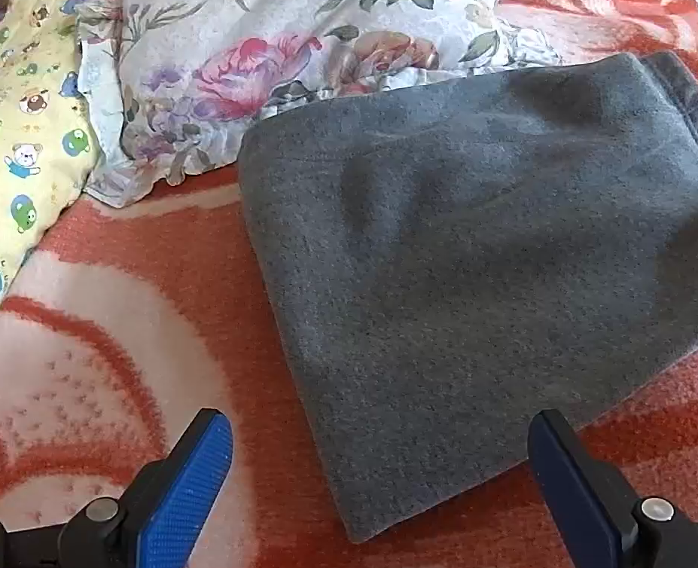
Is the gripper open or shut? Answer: Open.
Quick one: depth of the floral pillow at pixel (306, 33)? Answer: 14.1 in.
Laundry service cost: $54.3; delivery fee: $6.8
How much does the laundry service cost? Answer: The laundry service costs $54.3.
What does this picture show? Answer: A grey garment lies on a red and white patterned blanket, with a floral pillow and a cartoon-print cloth behind it and two gripper fingers in front.
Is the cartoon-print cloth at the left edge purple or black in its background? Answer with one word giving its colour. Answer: Yellow
